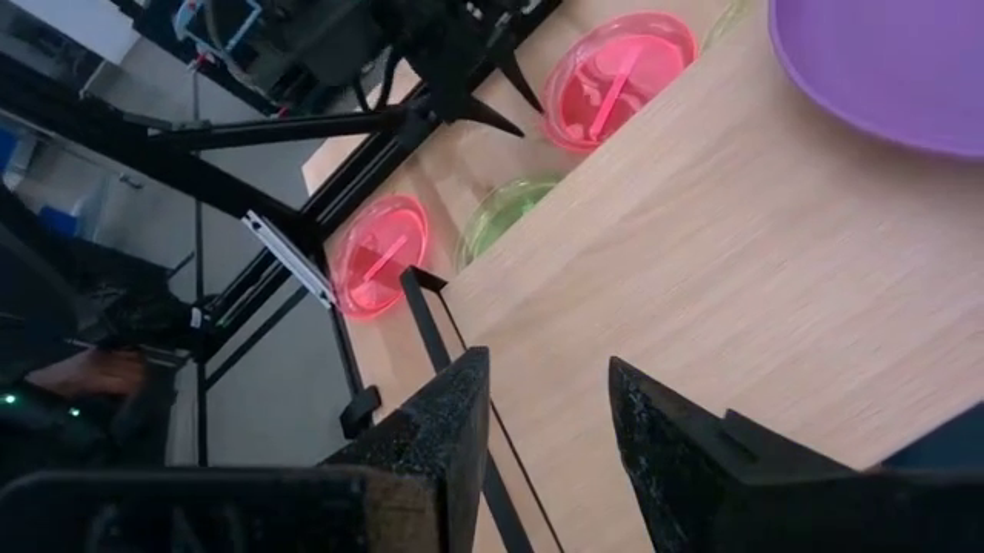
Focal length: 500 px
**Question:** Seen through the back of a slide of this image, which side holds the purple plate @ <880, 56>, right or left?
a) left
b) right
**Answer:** a

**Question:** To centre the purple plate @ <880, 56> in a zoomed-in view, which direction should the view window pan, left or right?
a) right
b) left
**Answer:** a

